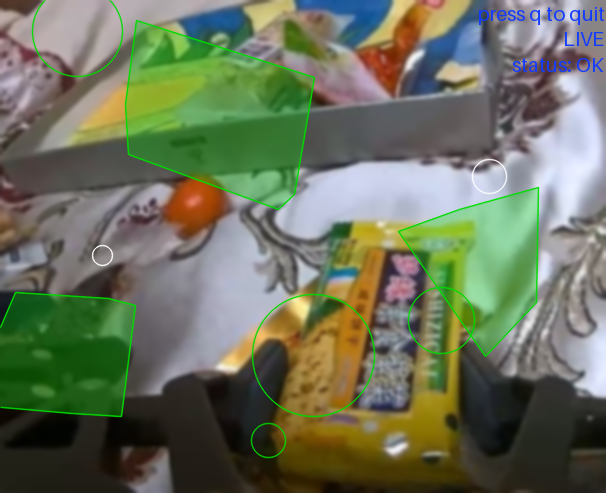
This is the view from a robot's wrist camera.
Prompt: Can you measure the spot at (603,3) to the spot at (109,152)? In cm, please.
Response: 35.4 centimeters

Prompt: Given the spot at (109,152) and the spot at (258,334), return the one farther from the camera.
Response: The spot at (109,152)

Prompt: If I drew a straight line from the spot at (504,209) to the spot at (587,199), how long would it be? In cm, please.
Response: 3.5 centimeters

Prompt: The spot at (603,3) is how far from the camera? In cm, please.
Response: 30.1 centimeters

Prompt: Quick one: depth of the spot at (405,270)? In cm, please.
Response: 15.8 centimeters

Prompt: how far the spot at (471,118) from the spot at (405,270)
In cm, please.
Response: 11.8 centimeters

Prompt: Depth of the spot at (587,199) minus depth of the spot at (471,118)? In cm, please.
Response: -5.2 centimeters

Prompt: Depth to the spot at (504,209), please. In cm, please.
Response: 19.8 centimeters

